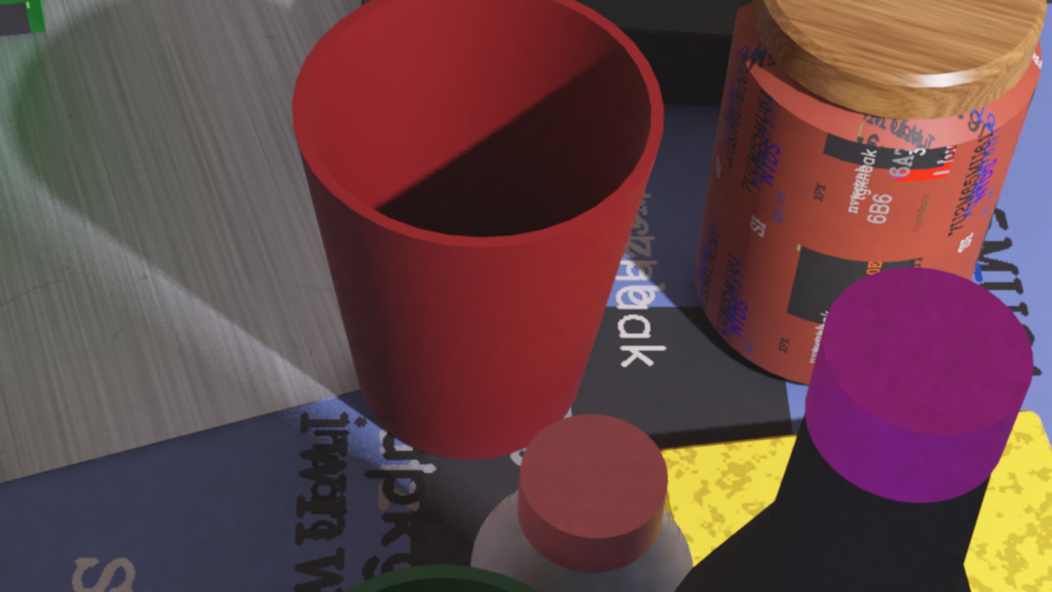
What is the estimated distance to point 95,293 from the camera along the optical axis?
0.582 meters

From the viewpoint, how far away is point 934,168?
19.60 inches

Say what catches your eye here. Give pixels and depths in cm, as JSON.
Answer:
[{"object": "cup", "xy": [477, 165], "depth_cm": 55.7}]

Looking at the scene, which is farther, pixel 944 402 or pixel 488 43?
pixel 488 43

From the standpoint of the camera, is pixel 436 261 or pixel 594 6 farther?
pixel 594 6

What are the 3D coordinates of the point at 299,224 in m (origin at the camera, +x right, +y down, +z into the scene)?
(-0.067, -0.021, 0.602)

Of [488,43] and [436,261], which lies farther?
[488,43]

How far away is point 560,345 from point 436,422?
44 mm

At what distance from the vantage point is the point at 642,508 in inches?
16.04

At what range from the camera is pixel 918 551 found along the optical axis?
0.305 meters

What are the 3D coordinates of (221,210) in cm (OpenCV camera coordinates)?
(-9.0, -2.5, 60.4)

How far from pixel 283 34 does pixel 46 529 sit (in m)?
0.192

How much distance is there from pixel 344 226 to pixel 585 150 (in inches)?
3.31

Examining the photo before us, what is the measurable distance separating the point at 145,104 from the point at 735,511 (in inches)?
9.26

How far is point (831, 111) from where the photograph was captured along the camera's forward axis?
1.617ft

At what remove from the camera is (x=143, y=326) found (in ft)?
1.889

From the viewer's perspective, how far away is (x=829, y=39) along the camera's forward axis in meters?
0.485

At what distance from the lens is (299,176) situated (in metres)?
0.614
